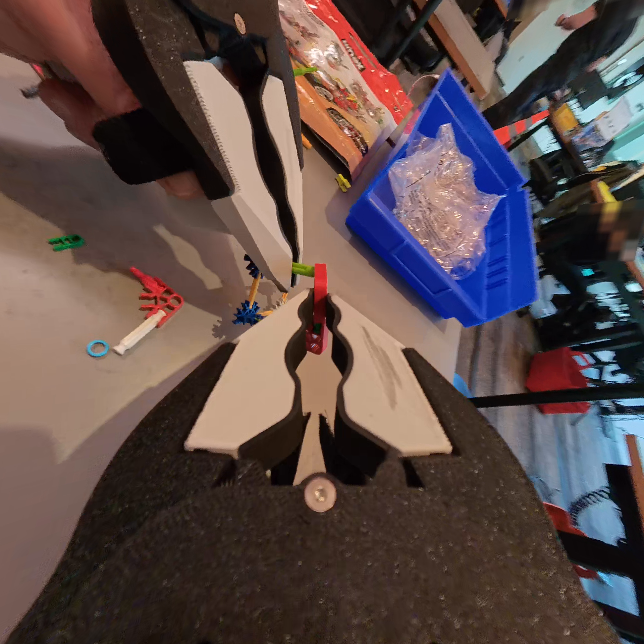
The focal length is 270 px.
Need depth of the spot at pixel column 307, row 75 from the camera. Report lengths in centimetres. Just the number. 33.6
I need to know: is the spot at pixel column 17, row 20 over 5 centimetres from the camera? Yes
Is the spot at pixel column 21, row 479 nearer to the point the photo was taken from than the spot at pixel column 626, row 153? Yes
